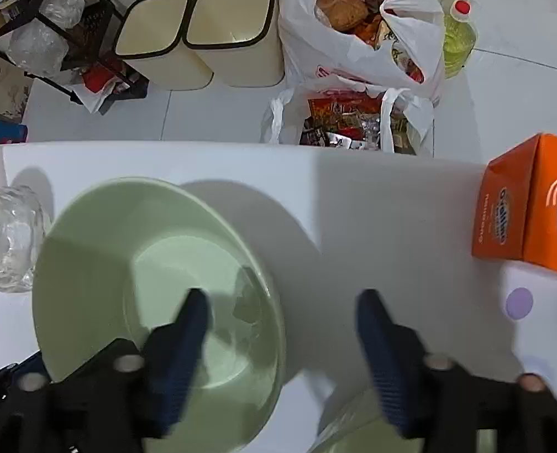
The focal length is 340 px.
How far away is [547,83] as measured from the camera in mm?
743

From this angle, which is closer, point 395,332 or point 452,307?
point 395,332

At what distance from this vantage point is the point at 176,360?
0.265ft

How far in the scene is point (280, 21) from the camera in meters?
0.627

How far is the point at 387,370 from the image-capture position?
0.274 feet

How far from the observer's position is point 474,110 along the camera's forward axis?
0.791 meters

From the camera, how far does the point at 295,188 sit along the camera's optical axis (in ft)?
0.531

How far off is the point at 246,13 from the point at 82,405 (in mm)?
798

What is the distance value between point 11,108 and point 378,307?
1.612m

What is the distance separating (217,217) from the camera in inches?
4.15

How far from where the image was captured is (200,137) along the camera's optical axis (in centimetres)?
93.7

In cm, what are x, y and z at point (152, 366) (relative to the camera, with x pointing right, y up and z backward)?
(-3.2, -3.6, -7.7)

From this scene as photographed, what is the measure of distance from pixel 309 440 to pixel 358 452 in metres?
0.027

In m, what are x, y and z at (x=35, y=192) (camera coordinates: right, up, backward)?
(-0.177, 0.023, -0.201)

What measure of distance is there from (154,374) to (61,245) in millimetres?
89

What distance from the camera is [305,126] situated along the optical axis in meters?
0.760

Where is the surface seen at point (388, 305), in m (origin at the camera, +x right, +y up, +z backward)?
(0.051, -0.037, -0.149)

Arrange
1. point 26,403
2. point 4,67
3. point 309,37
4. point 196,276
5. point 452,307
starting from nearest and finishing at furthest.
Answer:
point 26,403, point 452,307, point 196,276, point 309,37, point 4,67

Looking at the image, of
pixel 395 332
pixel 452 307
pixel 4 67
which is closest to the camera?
pixel 395 332

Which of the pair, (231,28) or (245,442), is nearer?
(245,442)

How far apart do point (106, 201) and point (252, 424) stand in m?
0.101

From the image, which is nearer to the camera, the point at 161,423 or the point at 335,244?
the point at 161,423

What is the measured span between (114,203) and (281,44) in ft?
2.377
